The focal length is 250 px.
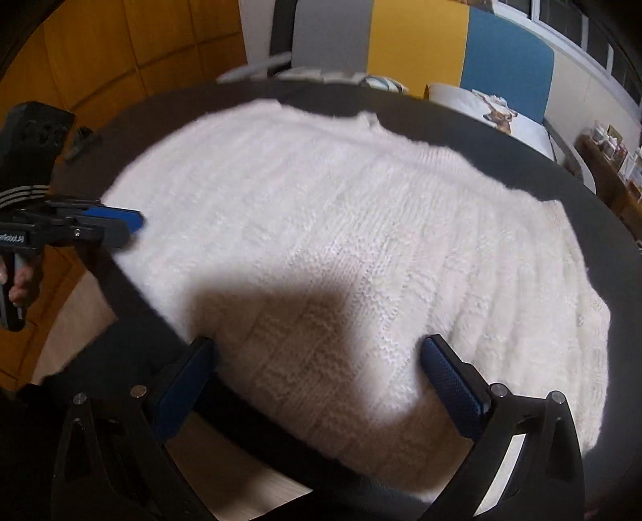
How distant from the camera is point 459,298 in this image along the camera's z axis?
123 millimetres

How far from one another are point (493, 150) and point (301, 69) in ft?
2.955

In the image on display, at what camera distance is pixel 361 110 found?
1.101 feet

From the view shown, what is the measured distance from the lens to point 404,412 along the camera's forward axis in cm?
10.5

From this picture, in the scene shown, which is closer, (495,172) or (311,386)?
(311,386)

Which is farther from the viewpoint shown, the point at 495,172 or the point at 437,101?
the point at 437,101

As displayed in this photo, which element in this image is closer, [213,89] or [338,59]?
[213,89]

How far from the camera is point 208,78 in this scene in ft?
3.218

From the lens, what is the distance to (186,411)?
0.231ft

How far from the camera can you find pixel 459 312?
12.1 centimetres

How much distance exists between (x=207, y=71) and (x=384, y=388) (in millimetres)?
1561

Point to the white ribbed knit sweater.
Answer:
[341, 241]

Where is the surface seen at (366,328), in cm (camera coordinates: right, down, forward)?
(2.4, 2.9, 11.6)

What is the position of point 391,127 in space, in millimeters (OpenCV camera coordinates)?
(104, -199, 298)

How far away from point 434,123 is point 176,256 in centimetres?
39.6

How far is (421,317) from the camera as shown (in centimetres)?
12.1

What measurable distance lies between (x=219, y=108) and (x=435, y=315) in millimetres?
507

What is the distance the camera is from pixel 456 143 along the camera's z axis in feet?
0.921
